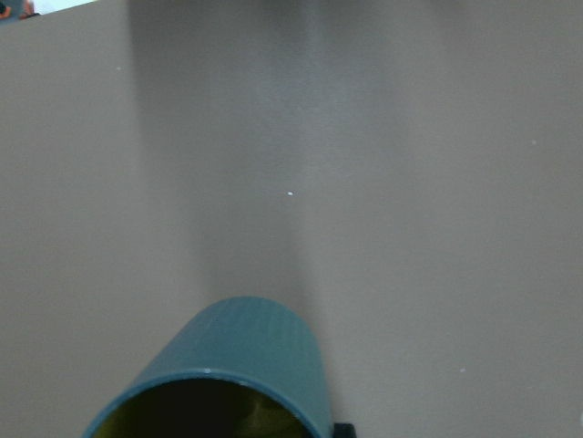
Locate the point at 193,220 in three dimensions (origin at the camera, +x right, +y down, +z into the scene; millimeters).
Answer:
(-98, 3, 416)

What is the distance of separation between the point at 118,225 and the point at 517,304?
384 mm

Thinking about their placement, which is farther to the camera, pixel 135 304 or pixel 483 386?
pixel 135 304

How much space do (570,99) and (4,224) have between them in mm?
571

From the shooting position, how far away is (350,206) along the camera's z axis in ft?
1.303

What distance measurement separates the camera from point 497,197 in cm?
38.1

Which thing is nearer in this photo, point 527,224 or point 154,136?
point 527,224

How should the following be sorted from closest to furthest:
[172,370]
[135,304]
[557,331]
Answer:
1. [172,370]
2. [557,331]
3. [135,304]

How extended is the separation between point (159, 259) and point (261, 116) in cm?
17.4

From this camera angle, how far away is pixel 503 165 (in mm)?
382

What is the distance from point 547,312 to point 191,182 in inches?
13.70

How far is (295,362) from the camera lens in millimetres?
165

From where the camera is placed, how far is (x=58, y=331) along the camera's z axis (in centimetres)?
42.4

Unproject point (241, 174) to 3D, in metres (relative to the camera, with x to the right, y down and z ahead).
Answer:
(-0.050, -0.042, 0.414)

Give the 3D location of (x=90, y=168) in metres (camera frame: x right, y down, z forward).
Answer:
(-0.209, -0.051, 0.435)

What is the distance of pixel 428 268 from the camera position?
0.383m

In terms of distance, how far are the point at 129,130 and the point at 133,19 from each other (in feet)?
0.390

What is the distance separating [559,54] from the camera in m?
0.385

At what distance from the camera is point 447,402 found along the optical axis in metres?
0.371

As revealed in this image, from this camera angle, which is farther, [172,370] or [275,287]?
[275,287]

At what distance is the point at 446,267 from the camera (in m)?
0.381

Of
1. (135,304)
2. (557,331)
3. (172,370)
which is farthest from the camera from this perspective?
(135,304)

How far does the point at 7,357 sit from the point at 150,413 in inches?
13.26
